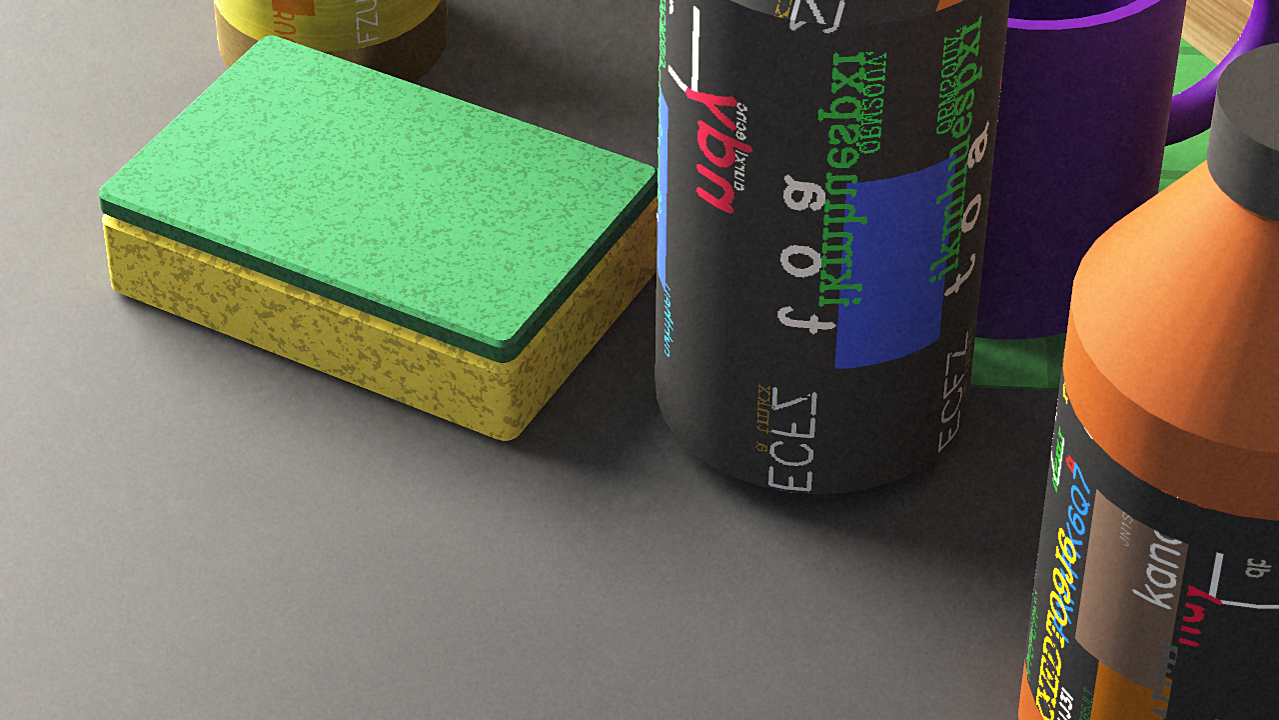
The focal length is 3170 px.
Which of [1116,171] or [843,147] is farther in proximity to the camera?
[1116,171]

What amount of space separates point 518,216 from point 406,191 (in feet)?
0.081

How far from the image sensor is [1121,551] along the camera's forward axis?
20.47 inches

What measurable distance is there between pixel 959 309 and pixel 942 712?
7.7 centimetres

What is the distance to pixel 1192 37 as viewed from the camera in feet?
2.419

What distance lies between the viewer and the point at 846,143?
560 millimetres

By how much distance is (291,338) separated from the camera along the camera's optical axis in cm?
64.9

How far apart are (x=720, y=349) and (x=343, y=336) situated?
0.277 ft

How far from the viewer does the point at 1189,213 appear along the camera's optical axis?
0.499 metres

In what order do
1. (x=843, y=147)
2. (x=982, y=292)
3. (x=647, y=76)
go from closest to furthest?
(x=843, y=147) → (x=982, y=292) → (x=647, y=76)

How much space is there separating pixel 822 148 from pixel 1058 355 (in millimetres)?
117

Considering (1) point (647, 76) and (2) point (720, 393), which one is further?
(1) point (647, 76)

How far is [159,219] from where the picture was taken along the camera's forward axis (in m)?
0.647

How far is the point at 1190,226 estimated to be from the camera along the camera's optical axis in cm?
49.8

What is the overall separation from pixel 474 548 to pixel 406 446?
0.032 m

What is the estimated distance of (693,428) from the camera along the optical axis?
0.622 metres

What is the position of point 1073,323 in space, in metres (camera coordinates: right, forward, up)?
(0.071, 0.515, 0.006)

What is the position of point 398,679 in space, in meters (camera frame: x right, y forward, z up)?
(-0.045, 0.590, -0.059)

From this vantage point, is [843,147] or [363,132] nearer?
[843,147]

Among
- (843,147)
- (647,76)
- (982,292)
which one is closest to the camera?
(843,147)

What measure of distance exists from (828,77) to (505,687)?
13.0 centimetres

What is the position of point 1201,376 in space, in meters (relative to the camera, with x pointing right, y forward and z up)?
(0.088, 0.494, -0.003)

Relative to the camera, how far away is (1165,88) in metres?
0.638
